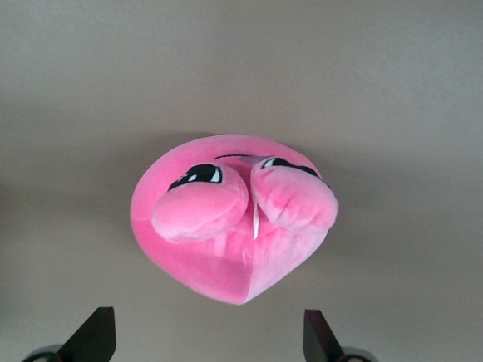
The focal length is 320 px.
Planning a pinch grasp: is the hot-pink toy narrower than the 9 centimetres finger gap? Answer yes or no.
No.
